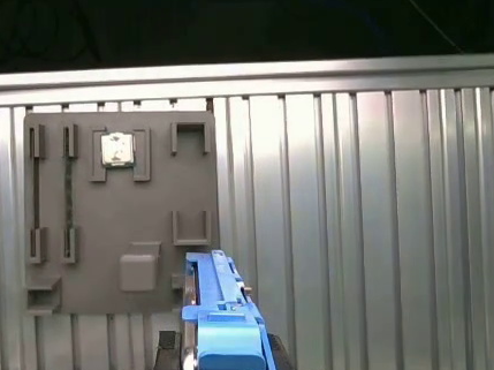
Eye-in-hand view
### Cutting the print down the middle and keeping only the left piece, would you still have most of the grey fixture plate at (121,210)?
yes

### Someone sees this photo reflected in a mirror. Which half, left or right, should they look at to find the grey fixture plate at (121,210)?
right

